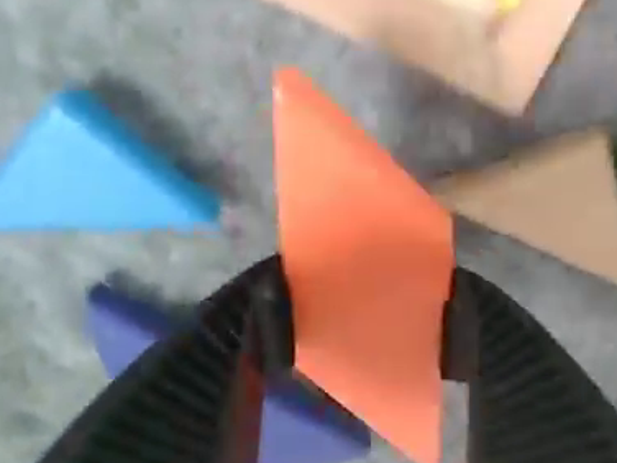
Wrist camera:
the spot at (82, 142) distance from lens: 13 cm
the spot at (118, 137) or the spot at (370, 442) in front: the spot at (118, 137)
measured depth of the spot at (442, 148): 14 cm
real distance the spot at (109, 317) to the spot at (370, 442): 6 cm
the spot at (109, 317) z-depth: 15 cm
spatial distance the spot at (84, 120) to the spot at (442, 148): 7 cm
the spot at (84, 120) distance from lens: 13 cm
